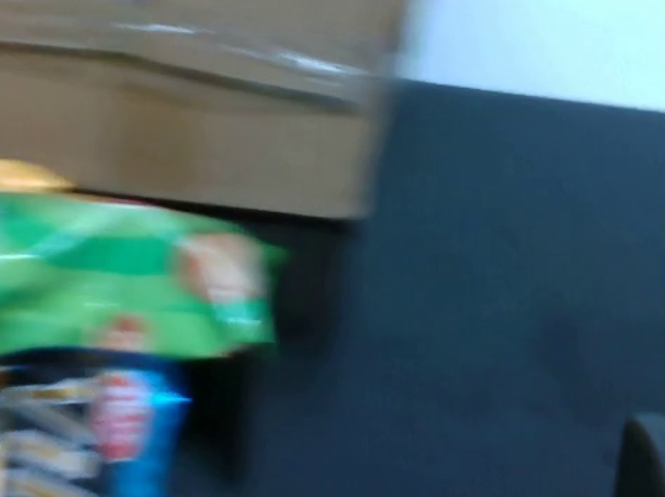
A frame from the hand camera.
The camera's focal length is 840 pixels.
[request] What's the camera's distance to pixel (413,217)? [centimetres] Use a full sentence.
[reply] The range from the camera to pixel (413,217) is 51.2 cm.
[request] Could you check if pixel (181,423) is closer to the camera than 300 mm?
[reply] No
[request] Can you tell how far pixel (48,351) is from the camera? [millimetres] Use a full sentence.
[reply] From where the picture was taken, pixel (48,351) is about 338 mm away.
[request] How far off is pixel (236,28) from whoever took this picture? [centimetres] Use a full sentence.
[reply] From the viewpoint of this photo, pixel (236,28) is 41.5 cm away.
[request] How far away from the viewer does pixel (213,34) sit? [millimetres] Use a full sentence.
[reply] From where the picture was taken, pixel (213,34) is about 418 mm away.
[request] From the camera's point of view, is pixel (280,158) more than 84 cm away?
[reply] No
